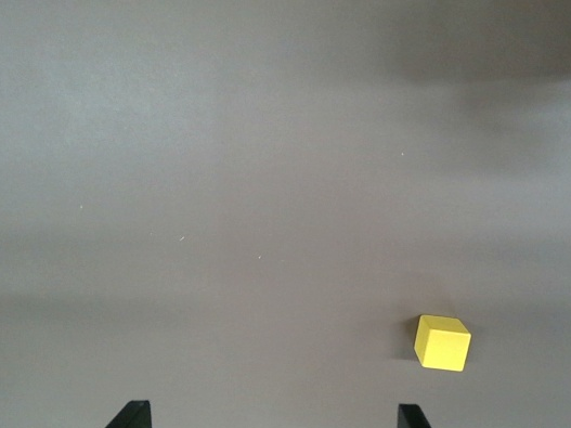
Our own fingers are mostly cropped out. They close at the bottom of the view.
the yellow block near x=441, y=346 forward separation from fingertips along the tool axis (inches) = 12.6
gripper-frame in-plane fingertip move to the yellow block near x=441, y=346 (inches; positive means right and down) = [6.8, 3.0]
